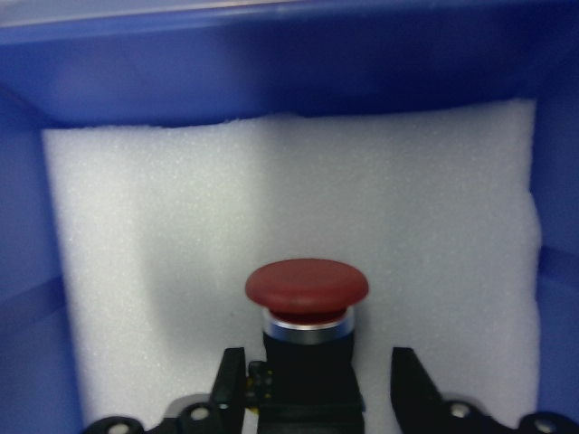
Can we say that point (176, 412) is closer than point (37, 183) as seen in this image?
Yes

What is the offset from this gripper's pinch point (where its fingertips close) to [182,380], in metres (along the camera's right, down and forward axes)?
(-0.054, 0.005, 0.001)

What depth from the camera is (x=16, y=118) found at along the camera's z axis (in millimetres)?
133

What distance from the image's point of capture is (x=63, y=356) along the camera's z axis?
0.501 ft

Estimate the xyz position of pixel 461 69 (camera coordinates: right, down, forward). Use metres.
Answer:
(0.053, -0.047, 0.131)

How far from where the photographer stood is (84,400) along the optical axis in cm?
16.1

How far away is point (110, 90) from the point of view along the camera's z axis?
0.432 feet

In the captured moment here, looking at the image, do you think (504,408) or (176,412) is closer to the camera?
(176,412)

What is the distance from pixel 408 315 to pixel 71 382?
0.420ft

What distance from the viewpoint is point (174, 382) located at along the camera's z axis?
161 mm

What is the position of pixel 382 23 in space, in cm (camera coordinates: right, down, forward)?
(2.4, -5.2, 11.1)

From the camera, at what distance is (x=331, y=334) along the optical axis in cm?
12.5

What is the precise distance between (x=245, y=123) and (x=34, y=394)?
0.114 m

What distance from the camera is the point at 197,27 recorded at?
10.9cm

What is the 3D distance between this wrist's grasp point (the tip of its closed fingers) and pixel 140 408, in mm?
73

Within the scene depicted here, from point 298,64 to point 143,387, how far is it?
0.429 feet

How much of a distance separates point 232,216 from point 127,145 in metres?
0.044

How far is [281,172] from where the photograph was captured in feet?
0.491

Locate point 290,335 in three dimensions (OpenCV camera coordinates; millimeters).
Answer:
(0, 35, 125)

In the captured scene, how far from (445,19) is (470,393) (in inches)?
5.23

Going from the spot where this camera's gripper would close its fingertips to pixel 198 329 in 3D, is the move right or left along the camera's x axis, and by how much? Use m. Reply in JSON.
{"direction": "left", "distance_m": 0.048}

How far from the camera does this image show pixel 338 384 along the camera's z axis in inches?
5.00

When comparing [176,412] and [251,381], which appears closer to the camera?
[176,412]
